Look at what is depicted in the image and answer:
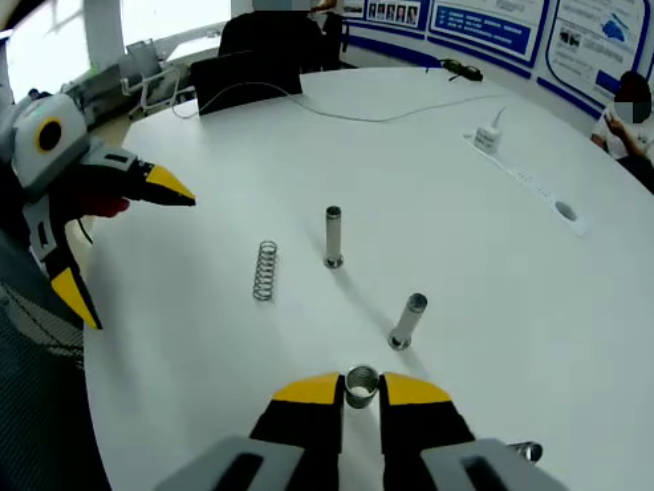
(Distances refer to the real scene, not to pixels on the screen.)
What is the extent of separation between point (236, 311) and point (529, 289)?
261mm

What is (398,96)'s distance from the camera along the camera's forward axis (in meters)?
0.537

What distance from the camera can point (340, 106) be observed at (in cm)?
48.2

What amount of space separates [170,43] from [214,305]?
4560 millimetres

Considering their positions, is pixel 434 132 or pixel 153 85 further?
pixel 153 85

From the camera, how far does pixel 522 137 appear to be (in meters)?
0.442

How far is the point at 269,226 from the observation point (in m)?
0.271

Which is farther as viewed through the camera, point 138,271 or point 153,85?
point 153,85

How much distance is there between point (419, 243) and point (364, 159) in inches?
5.95

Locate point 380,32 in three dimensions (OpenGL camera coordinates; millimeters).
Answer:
(542, 2550, -2589)

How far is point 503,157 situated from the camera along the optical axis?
37.5cm

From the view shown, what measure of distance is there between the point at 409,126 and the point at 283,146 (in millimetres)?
213

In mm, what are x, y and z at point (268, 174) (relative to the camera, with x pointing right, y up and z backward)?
(-73, 86, -331)

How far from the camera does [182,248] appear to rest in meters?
0.253

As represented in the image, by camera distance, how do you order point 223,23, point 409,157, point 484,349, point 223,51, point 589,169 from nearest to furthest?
point 484,349, point 409,157, point 589,169, point 223,51, point 223,23

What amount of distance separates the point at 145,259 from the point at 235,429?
189 millimetres

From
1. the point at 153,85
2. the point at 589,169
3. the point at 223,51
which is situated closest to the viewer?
the point at 589,169

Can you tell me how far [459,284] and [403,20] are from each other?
125.61 inches

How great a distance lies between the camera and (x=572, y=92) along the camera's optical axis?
111.6 centimetres

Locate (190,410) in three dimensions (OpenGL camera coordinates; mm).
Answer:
(-100, -114, -155)

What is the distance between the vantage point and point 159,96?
160.5cm

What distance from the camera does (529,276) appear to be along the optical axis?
0.220 m

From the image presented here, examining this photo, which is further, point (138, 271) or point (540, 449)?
point (138, 271)
